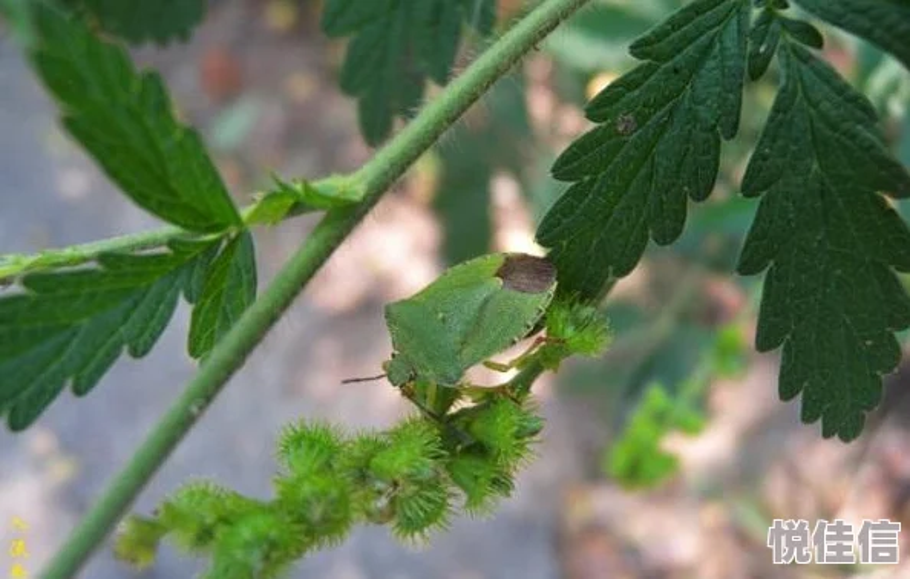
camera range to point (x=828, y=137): 14 centimetres
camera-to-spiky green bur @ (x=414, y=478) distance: 13 centimetres
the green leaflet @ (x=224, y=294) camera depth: 13 centimetres
